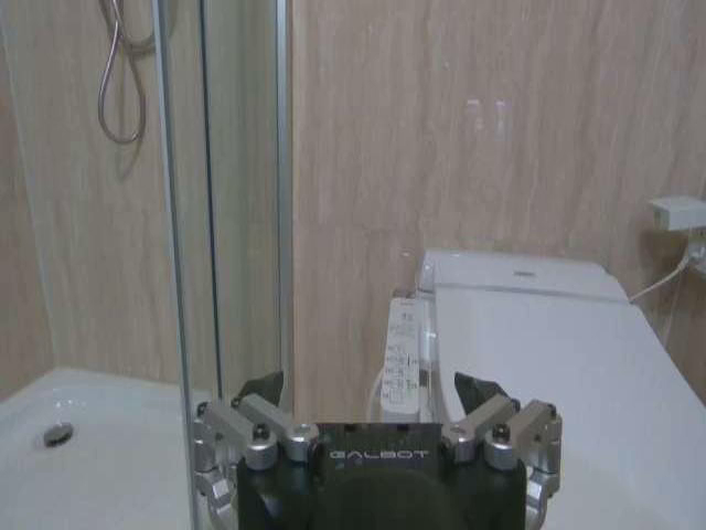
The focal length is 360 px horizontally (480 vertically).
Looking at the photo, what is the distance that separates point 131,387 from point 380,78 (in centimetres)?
115.0

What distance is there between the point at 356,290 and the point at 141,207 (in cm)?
72.9

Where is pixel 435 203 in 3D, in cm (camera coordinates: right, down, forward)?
(21.4, -13.8, 99.9)

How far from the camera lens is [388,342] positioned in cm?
71.4

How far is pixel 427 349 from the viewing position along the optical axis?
724 millimetres

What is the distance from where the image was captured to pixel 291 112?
1002 mm

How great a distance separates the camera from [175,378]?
1247mm

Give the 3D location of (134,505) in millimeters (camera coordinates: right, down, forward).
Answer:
(-595, 467, 938)

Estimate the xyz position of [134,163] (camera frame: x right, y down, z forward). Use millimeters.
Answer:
(-711, -251, 1124)

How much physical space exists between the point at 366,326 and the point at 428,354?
38.5cm

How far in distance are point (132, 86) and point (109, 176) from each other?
0.23m

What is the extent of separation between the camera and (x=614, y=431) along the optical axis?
20.32 inches

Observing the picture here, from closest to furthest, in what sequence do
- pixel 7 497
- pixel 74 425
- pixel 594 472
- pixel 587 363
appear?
pixel 594 472
pixel 587 363
pixel 7 497
pixel 74 425

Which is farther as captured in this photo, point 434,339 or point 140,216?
point 140,216

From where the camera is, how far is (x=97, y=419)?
46.15 inches

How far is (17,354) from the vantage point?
1.19 meters

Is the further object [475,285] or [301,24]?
[301,24]

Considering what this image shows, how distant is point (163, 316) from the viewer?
1.22 m

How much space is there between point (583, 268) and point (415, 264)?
1.361 feet

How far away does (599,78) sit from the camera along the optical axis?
879 millimetres

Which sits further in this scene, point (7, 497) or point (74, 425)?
point (74, 425)

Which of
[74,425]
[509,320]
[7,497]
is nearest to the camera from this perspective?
[509,320]

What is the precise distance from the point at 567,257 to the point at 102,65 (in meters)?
1.43
